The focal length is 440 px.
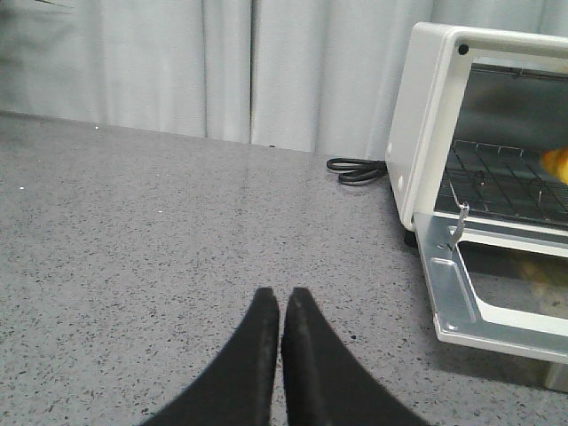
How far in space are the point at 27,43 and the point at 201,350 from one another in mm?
616

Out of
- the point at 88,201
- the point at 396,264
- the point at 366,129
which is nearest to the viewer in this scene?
the point at 396,264

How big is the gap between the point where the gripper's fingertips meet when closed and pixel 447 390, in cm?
20.2

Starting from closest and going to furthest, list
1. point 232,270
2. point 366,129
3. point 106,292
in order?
point 106,292
point 232,270
point 366,129

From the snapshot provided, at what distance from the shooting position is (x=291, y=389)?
9.1 cm

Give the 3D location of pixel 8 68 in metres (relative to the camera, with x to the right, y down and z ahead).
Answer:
(-0.434, -0.199, 0.694)

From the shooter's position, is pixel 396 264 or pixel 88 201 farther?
pixel 88 201

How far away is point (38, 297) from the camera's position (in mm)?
314

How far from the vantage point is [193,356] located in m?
0.276

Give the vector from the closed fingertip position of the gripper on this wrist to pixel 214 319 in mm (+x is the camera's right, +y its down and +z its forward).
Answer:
(-49, 54, 192)

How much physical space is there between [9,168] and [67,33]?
25.4cm

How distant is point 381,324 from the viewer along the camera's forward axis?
320 millimetres

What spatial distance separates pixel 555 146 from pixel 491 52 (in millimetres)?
258

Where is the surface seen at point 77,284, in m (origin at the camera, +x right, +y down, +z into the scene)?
(-0.155, 0.067, 0.331)

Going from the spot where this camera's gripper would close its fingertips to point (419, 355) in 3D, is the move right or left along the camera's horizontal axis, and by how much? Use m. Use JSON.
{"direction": "right", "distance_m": 0.091}

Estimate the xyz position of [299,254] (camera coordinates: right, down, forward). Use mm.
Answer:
(14, 54, 399)

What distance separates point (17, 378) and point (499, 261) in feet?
1.298

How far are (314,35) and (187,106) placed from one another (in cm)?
22.1

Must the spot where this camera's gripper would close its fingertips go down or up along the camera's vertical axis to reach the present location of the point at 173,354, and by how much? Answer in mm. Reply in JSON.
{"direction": "down", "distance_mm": 67}

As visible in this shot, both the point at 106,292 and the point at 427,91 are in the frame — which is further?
the point at 427,91

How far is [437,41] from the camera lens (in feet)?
1.217

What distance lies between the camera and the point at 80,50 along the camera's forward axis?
67.0 cm

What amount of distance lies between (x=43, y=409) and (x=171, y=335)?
0.081 metres

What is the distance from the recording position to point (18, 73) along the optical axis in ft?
2.279

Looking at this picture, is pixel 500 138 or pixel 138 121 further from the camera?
pixel 138 121

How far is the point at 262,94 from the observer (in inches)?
26.01

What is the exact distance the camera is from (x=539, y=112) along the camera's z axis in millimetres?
502
